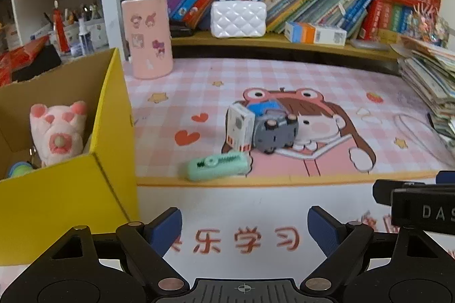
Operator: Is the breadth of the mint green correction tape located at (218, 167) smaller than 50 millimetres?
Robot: Yes.
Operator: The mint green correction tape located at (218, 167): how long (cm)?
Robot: 7.2 centimetres.
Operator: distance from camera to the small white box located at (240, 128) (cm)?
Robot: 28.4 centimetres.
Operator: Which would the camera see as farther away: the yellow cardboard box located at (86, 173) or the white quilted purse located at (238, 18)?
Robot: The white quilted purse.
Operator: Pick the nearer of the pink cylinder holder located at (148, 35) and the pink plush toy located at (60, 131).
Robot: The pink plush toy.
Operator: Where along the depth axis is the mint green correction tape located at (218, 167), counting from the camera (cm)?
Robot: 26.9 centimetres.
